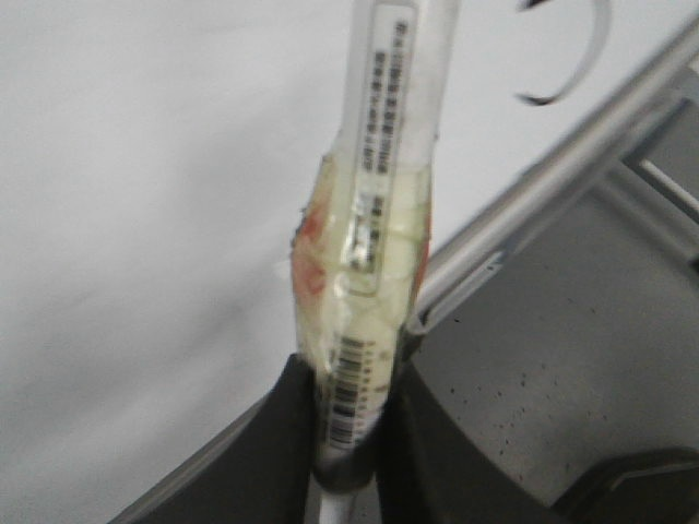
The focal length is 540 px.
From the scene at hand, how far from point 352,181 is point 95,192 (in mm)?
96

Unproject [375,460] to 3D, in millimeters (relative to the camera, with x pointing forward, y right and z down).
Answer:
(102, 5, 41)

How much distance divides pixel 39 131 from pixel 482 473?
4.83 inches

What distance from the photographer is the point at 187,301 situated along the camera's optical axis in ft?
0.555

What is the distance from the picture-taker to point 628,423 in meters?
0.963

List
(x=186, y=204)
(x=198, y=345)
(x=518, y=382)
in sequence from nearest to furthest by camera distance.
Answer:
(x=186, y=204), (x=198, y=345), (x=518, y=382)

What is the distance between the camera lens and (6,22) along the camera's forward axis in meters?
0.119

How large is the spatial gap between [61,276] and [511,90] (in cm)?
16.4

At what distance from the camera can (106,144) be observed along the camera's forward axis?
139mm

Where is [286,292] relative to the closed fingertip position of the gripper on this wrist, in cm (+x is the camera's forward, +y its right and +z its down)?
(7.2, -2.2, -1.5)

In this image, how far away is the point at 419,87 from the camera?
6.8 cm

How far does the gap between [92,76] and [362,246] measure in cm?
9.3

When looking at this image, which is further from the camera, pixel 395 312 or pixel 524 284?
pixel 524 284

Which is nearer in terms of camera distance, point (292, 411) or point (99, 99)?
point (292, 411)

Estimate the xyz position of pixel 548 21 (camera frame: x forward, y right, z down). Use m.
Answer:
(0.200, 0.073, -0.081)

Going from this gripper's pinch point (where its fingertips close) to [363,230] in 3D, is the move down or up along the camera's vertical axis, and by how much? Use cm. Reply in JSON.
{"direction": "up", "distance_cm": 3.4}

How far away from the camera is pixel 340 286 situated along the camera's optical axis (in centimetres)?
8.1

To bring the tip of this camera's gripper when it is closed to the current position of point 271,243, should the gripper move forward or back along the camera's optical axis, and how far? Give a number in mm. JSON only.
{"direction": "forward", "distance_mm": 61}

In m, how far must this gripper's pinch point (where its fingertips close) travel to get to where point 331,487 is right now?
0.020

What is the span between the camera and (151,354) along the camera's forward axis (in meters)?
0.170

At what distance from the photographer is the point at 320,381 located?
94 mm

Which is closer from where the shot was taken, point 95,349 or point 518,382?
point 95,349

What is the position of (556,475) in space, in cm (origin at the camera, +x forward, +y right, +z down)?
(93.9, 35.6, 40.7)

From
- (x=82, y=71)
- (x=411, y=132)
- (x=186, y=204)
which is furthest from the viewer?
(x=186, y=204)

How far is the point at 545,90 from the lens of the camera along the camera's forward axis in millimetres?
214

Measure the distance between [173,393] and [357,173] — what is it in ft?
0.450

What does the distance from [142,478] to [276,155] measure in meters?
0.122
